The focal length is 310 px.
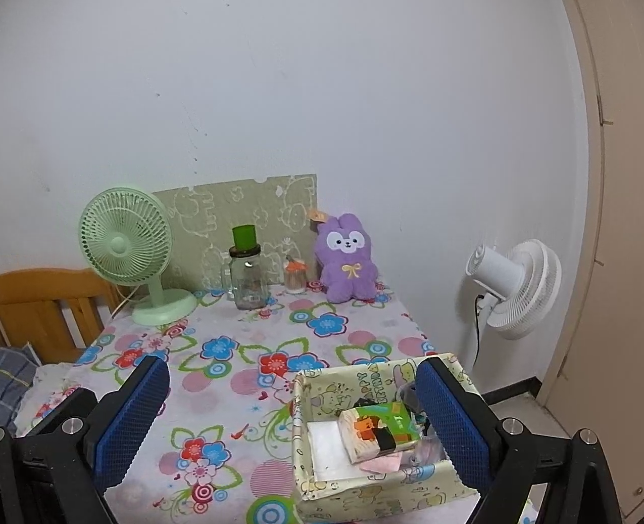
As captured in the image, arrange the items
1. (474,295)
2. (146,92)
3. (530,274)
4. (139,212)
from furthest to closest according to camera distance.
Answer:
(474,295), (530,274), (146,92), (139,212)

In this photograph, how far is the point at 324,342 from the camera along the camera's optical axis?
1.856 feet

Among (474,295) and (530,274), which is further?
(474,295)

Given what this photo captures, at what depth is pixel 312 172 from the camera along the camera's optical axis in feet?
2.503

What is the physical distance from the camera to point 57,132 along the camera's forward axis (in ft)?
1.942

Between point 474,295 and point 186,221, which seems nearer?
point 186,221

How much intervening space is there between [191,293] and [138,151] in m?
0.418

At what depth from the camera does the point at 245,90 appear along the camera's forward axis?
2.198 feet

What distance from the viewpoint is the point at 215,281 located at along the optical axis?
2.677 feet

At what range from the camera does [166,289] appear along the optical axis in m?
0.764

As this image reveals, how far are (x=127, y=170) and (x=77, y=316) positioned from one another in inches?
19.62

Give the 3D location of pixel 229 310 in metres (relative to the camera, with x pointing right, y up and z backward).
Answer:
(-0.215, -0.113, -0.695)

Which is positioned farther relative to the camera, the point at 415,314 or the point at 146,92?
the point at 415,314

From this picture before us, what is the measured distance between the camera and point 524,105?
766 mm

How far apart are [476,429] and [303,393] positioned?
0.896 ft

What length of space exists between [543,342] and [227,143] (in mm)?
1441

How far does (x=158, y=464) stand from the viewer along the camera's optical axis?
294 millimetres

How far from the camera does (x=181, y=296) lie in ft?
2.379

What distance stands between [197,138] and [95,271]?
402 millimetres

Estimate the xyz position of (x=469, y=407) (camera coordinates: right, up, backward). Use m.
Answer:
(0.047, -0.044, -0.081)

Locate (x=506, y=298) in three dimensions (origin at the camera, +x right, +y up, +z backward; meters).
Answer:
(0.512, -0.093, -0.746)

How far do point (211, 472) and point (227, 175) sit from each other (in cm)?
65.3

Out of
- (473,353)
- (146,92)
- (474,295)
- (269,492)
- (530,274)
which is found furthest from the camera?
(474,295)
